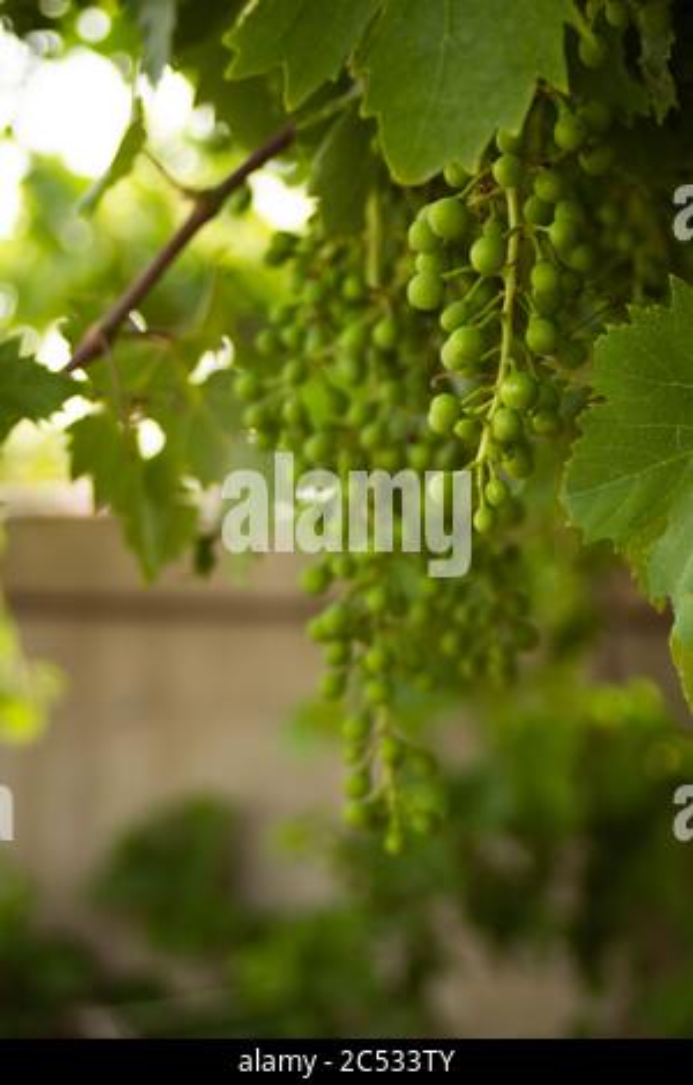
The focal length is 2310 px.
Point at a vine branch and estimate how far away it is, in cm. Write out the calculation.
Pixel: (172, 250)
Edge pixels: (68, 370), (285, 125)
Size in the image = √((285 - 68)² + (370 - 125)²) = 327 px
Actual size ≈ 10.8 cm
Distance = focal length · actual size / size in the image = 2310 · 10.8 / 327 = 76.3 cm
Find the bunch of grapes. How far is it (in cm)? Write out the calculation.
Pixel: (379, 599)
Edge pixels: (315, 225), (430, 825)
Size in the image = √((430 - 315)² + (825 - 225)²) = 611 px
Actual size ≈ 20.4 cm
Distance = focal length · actual size / size in the image = 2310 · 20.4 / 611 = 77.1 cm
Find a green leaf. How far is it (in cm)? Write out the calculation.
Pixel: (135, 490)
Edge pixels: (82, 418), (181, 552)
Size in the image = √((181 - 82)² + (552 - 418)²) = 167 px
Actual size ≈ 6.0 cm
Distance = focal length · actual size / size in the image = 2310 · 6.0 / 167 = 83.0 cm
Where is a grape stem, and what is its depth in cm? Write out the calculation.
Pixel: (507, 308)
Edge pixels: (481, 462), (516, 190)
Size in the image = √((516 - 481)² + (462 - 190)²) = 274 px
Actual size ≈ 7.5 cm
Distance = focal length · actual size / size in the image = 2310 · 7.5 / 274 = 63.2 cm
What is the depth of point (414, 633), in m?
0.79
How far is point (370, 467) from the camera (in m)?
0.76
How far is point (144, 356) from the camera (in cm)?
82.6
